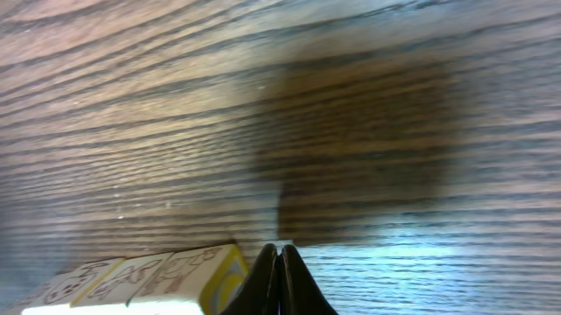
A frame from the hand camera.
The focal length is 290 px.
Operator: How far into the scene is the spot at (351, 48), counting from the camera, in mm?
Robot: 78 millimetres
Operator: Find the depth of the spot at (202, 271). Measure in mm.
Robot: 98 millimetres
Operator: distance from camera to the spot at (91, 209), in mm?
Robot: 128 millimetres
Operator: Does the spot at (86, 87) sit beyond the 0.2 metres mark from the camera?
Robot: no
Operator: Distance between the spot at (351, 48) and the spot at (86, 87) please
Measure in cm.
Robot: 9.7 centimetres
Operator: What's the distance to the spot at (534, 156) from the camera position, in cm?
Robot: 7.4 centimetres
